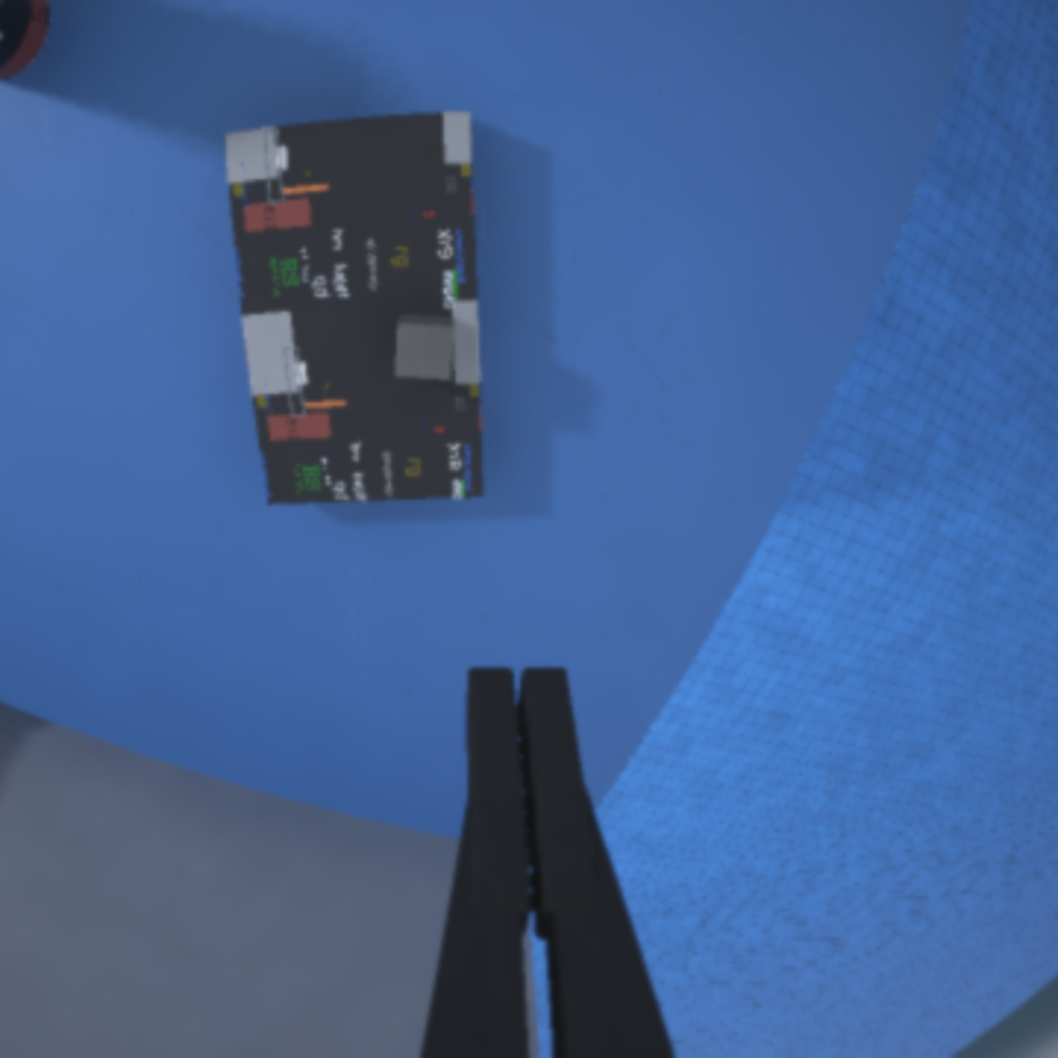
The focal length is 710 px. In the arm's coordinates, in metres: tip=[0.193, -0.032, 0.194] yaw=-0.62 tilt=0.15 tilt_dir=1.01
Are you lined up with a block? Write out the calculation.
Block: at (424, 348)
Where the gripper would land: (472, 343)
Offset right in the picture ≈ -0.019 m
Offset up in the picture ≈ 0.002 m
Picture right, in the arm's axes = (cos(yaw), sin(yaw)) = (cos(-0.62), sin(-0.62)) = (0.814, -0.581)
Picture up, in the arm's axes = (-sin(yaw), cos(yaw)) = (0.581, 0.814)
Move = offset right × picture right + offset up × picture up = -0.019 × (0.814, -0.581) + 0.002 × (0.581, 0.814) = (-0.014, 0.013) m
Target = tip + move = (0.193, -0.032) + (-0.014, 0.013) = (0.179, -0.019) m
Distance to move = √((-0.014)² + 0.013²) = 0.019 m
Lined up (within 0.02 m)? 0.019 < 0.02, so yes
